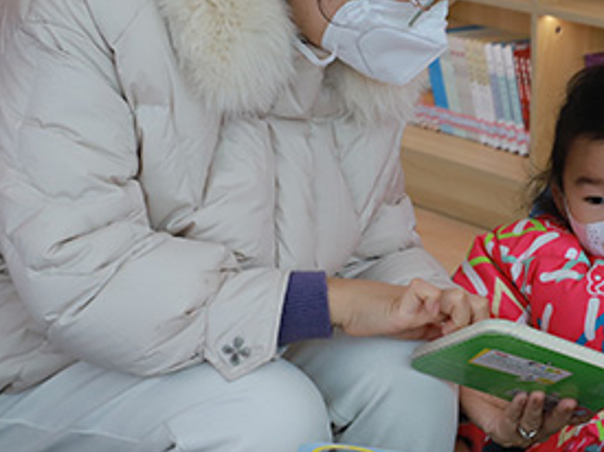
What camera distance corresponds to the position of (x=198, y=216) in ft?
5.99

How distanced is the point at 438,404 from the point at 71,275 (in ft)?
1.45

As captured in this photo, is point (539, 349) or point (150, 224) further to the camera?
point (150, 224)

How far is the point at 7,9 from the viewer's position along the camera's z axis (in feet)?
6.00

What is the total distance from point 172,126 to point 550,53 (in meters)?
2.10

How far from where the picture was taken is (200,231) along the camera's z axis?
183 centimetres

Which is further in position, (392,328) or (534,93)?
(534,93)

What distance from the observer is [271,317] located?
1.75 meters

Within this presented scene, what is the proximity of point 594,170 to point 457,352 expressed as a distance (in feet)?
1.47

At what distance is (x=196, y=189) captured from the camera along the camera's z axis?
5.98 ft

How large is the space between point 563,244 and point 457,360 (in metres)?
0.42

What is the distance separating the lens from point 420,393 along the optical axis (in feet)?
6.14

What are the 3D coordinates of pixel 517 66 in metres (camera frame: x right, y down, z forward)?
(0.50, -0.37, 3.90)

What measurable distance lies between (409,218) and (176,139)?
0.42 meters

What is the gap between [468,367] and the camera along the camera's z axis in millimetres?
1643

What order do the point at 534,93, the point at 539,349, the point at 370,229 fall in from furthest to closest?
the point at 534,93, the point at 370,229, the point at 539,349

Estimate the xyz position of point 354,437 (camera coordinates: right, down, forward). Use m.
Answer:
(0.06, 0.24, 1.92)

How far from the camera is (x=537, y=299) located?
1992 mm

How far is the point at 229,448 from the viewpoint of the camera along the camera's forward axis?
1714 mm

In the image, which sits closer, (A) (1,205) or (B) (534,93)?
(A) (1,205)

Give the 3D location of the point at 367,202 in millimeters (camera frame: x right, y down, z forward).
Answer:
(79, -28, 2021)

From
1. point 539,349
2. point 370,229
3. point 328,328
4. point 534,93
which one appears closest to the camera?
point 539,349

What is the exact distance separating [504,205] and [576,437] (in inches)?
77.1
